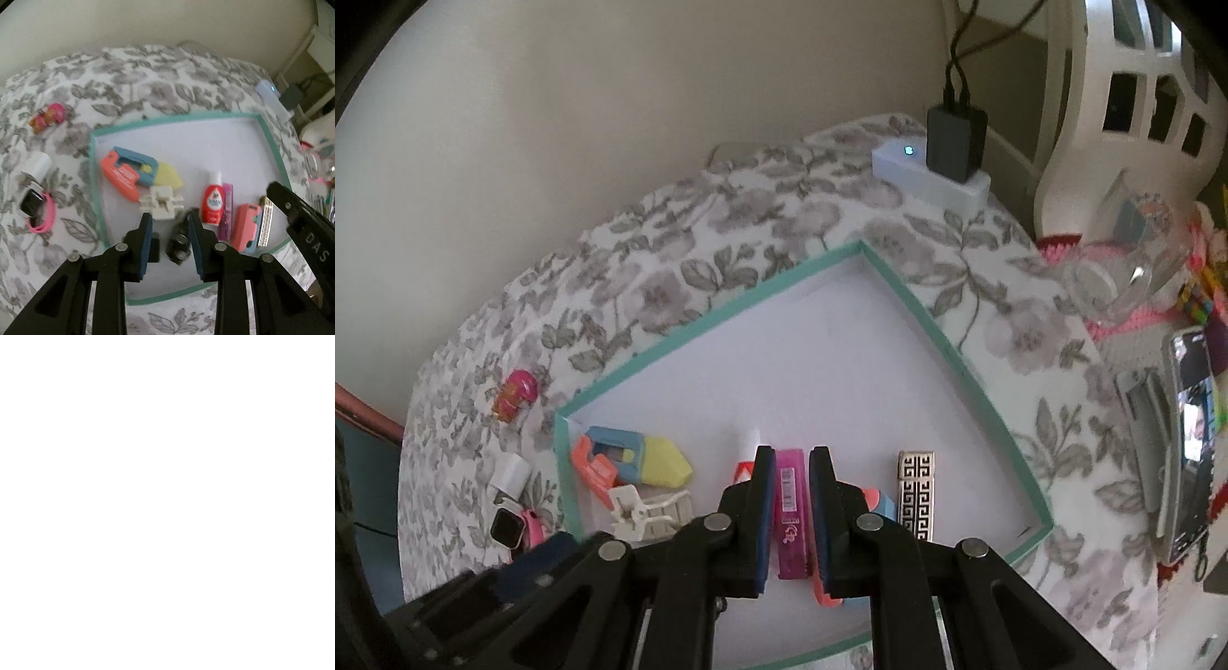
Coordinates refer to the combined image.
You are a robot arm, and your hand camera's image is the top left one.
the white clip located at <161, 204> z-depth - 164 mm
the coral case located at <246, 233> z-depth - 183 mm
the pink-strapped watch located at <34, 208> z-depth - 160 mm
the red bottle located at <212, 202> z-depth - 193 mm
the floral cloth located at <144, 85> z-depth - 273 mm
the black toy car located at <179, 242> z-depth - 165 mm
